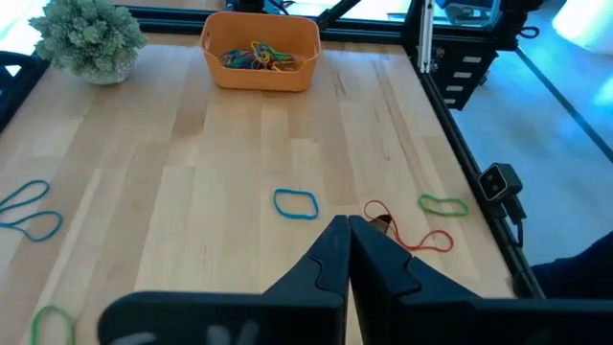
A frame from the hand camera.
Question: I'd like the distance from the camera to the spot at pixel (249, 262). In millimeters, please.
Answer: Approx. 380mm.

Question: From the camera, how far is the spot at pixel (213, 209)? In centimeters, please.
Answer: Approx. 41.7cm.

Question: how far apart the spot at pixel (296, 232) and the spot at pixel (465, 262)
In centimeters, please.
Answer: Approx. 22.8cm.

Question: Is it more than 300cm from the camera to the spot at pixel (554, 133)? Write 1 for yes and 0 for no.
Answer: 0

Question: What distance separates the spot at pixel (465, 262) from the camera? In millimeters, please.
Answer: Approx. 410mm.

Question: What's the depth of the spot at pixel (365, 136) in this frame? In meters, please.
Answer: Approx. 0.532m.

